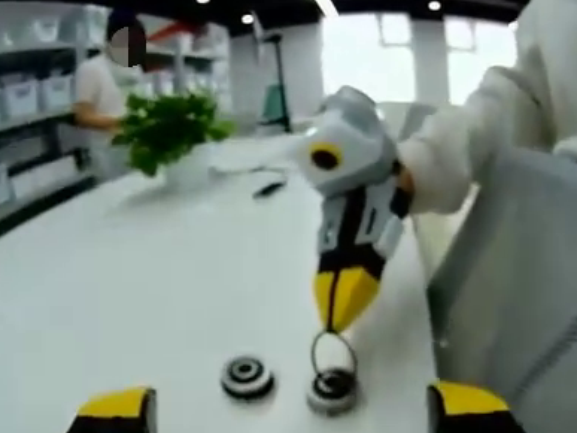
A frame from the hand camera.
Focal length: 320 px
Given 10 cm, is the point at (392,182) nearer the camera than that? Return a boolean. False
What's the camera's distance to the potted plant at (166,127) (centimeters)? 79
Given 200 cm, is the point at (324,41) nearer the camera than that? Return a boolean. False
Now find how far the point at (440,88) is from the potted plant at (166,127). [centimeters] 483
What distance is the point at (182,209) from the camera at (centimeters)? 72
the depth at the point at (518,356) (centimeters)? 17
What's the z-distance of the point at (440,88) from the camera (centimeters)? 434
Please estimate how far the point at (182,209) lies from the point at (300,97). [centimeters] 471
